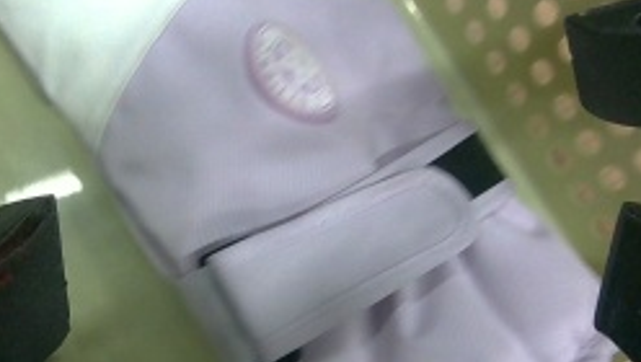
At what distance from the camera does the glove located at (x=301, y=190) appear? Round it. Tell me briefly.
Answer: About 14 cm from the camera.
How far back from the lens is the wall located at (x=533, y=9)? Round it. Tell me briefly.
Answer: Close to 20 cm.
For this image, determine the depth of point (x=588, y=190). Round it. Answer in a sentence.
Answer: It's 21 cm away.
Which is at a greater distance from the camera, point (x=301, y=11) or point (x=29, y=29)? Answer in a sentence.
Answer: Point (x=301, y=11) is the more distant one.
